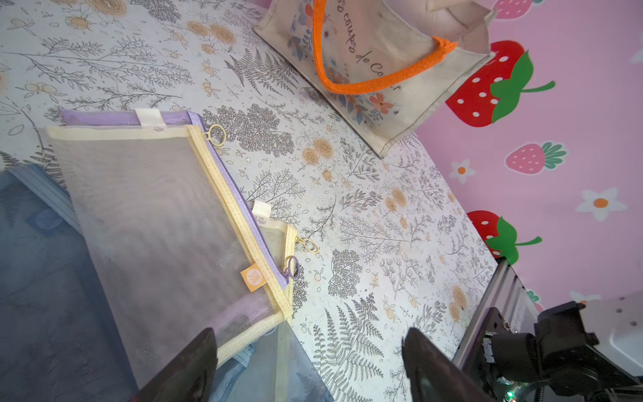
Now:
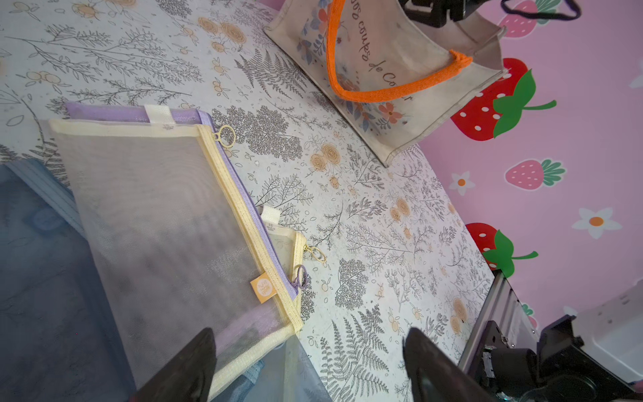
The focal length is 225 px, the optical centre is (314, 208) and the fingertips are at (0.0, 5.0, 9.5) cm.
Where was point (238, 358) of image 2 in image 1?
[229, 342]
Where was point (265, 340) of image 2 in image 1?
[255, 326]
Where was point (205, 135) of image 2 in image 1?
[195, 134]
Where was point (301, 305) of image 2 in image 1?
[293, 294]
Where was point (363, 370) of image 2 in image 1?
[357, 356]
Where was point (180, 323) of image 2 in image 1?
[174, 310]
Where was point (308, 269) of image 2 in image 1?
[301, 260]
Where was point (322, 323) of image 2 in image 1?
[315, 311]
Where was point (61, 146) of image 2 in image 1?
[58, 151]
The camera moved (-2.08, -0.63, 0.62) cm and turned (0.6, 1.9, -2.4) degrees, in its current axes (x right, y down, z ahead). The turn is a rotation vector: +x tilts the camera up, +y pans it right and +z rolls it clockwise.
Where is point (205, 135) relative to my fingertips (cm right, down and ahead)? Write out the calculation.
Match in image 1: (195, 134)
Lens distortion: small
Corrected for the turn = (195, 134) rotated by (-0.6, -1.9, 2.4) degrees = (189, 130)
Parallax in x = 189 - 205 = -16 px
Pixels from centre = 189 - 314 = -125 px
Depth = (focal length * move right - pixels from centre * move ahead) / parallax = (225 * (-2.08) - (-125) * 0.62) / (-16) = (-468 - (-77.5)) / (-16) = -390.5 / (-16) = 24.4 cm
Right of the camera: about -11.8 cm
Down from the camera: about -7.4 cm
From the fingertips = (right, down, depth) - fingertips = (-11.8, -7.4, 24.4) - (0.0, 5.0, 9.5) = (-11.8, -12.4, 14.9) cm
If I closed now, would that point be between the fingertips? no
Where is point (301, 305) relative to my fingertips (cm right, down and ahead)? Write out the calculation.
Match in image 1: (293, 294)
Lens distortion: small
Corrected for the turn = (293, 294) rotated by (-0.6, -1.9, 2.4) degrees = (282, 296)
Parallax in x = 282 - 301 = -19 px
Pixels from centre = 282 - 314 = -32 px
Depth = (focal length * move right - pixels from centre * move ahead) / parallax = (225 * (-2.08) - (-32) * 0.62) / (-19) = (-468 - (-19.84)) / (-19) = -448.16 / (-19) = 23.6 cm
Right of the camera: about -1.4 cm
Down from the camera: about 9.5 cm
From the fingertips = (right, down, depth) - fingertips = (-1.4, 9.5, 23.6) - (0.0, 5.0, 9.5) = (-1.4, 4.5, 14.1) cm
If I closed now, would that point be between the fingertips? no
